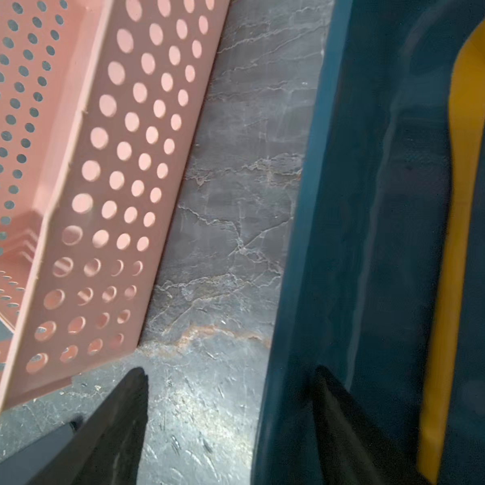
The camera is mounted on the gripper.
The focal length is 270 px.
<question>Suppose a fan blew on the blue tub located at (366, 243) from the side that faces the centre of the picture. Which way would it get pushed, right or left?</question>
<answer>right</answer>
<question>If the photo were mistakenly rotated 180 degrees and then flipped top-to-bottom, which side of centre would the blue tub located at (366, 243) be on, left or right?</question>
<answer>left</answer>
